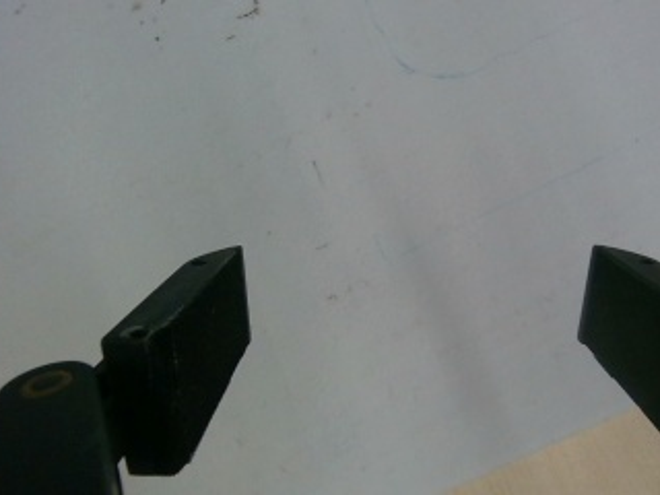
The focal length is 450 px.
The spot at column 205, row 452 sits 0.243 metres from the camera.
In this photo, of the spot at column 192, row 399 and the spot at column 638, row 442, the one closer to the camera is the spot at column 192, row 399.
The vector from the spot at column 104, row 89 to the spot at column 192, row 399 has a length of 0.238 metres.
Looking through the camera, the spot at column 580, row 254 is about 0.218 metres away.
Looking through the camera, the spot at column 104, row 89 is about 0.260 metres away.
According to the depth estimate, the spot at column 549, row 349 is 0.219 metres from the camera.
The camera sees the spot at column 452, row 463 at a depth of 0.223 metres.
